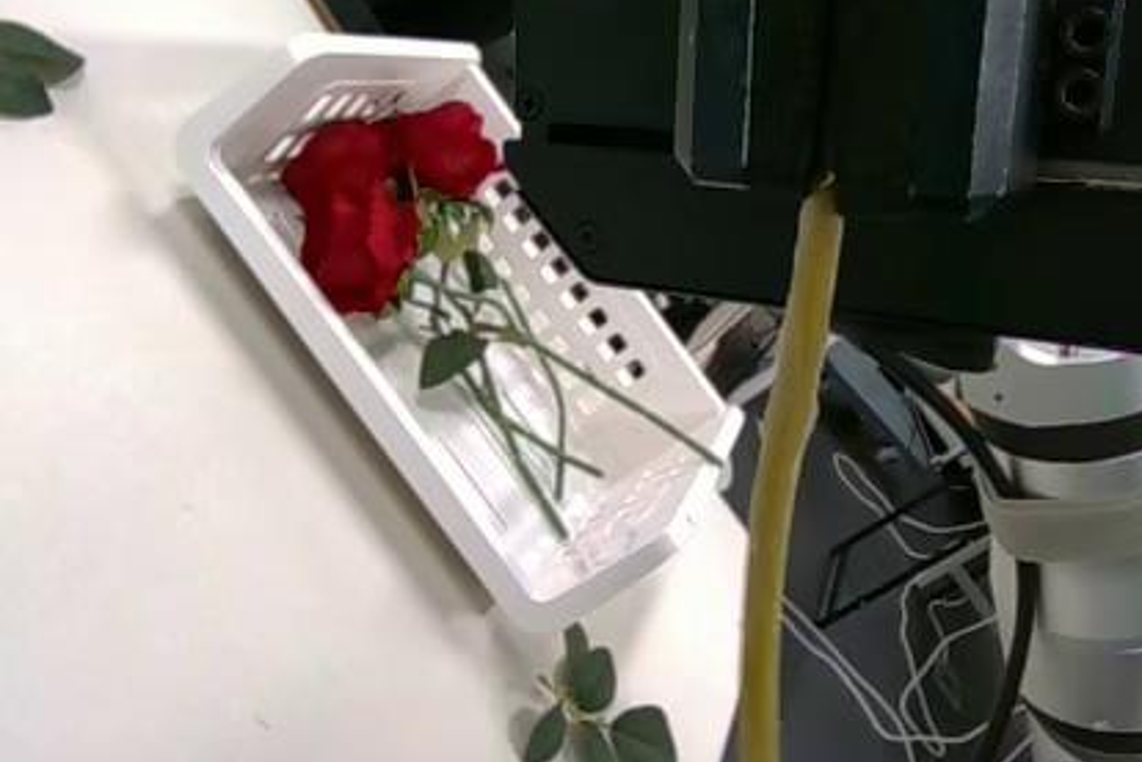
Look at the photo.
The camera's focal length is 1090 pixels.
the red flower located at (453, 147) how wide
5.2 centimeters
